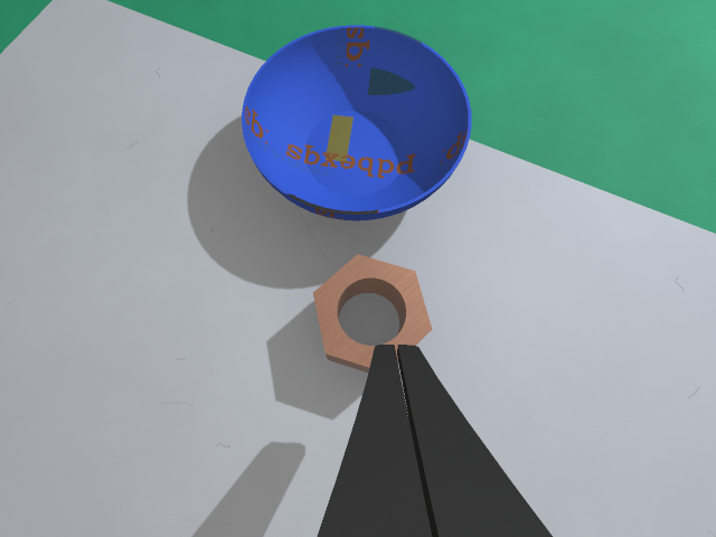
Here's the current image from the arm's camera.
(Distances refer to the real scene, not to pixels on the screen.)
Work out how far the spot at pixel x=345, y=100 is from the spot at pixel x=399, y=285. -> ~4 inches
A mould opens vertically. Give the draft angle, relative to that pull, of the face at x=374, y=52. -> ~27 deg
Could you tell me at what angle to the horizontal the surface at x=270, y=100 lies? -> ~57 deg
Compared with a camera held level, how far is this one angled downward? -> ~71 deg
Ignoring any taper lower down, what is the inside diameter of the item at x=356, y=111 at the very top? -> ~4 inches
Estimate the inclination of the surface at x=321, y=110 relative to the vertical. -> ~58 deg
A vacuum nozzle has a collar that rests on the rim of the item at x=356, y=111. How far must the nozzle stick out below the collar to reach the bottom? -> ~1 inch
